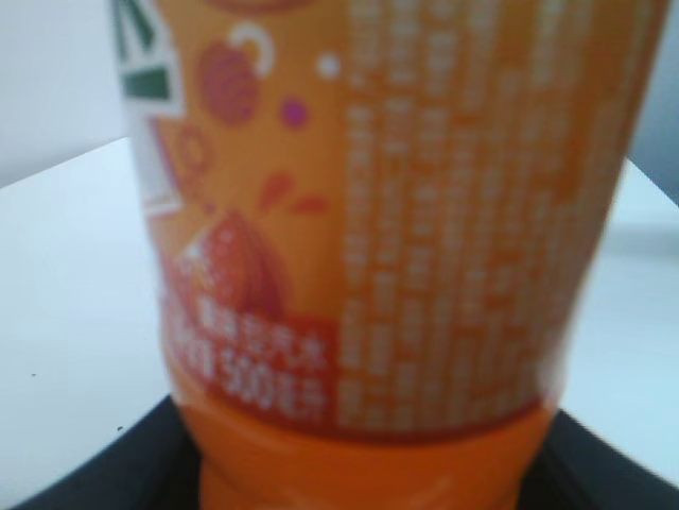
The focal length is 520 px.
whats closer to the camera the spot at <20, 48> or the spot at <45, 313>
The closer one is the spot at <45, 313>.
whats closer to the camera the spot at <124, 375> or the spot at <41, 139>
The closer one is the spot at <124, 375>.
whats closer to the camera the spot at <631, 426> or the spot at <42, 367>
The closer one is the spot at <631, 426>.
